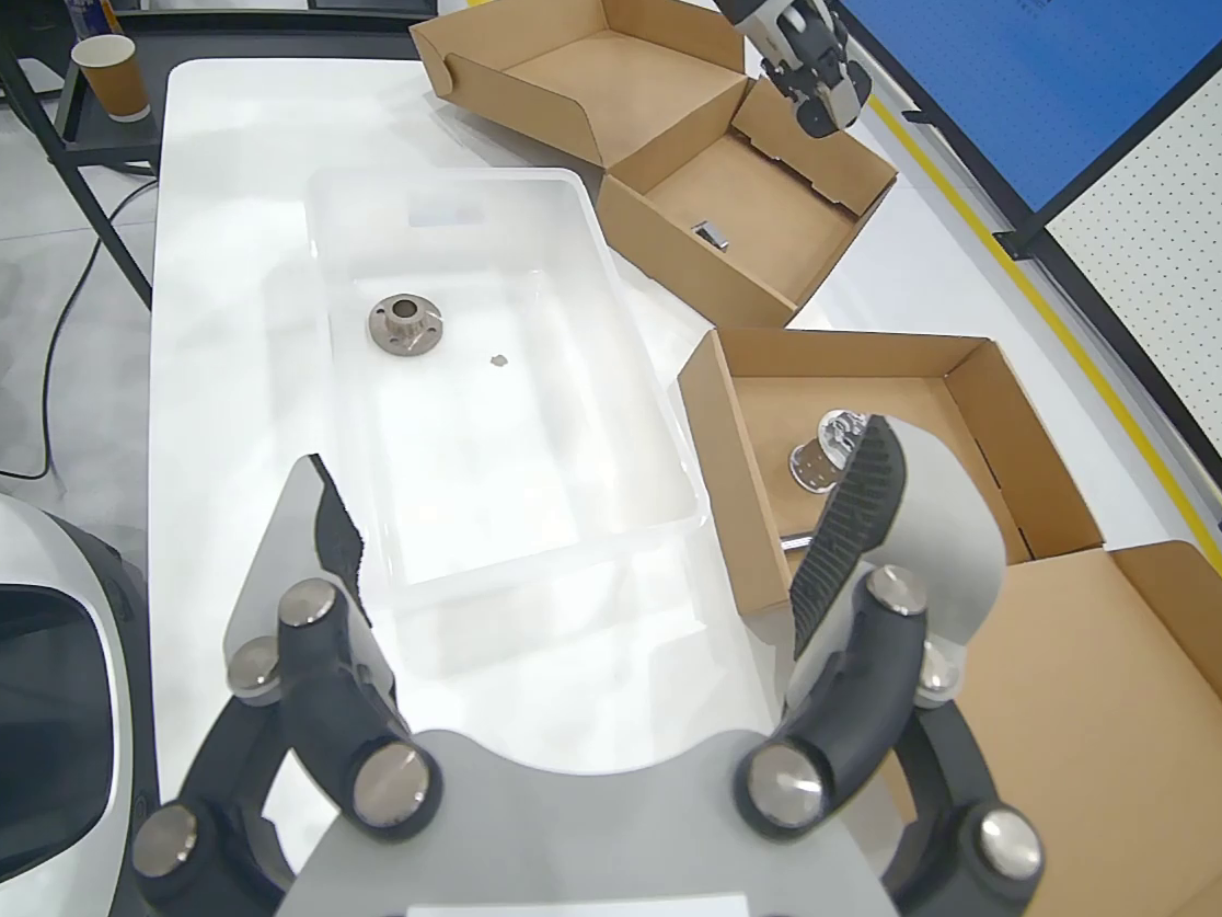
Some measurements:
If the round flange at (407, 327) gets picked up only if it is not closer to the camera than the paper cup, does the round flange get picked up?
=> no
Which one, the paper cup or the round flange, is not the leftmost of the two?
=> the round flange
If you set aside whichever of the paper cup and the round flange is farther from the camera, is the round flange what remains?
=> yes
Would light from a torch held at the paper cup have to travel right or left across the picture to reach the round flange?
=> right
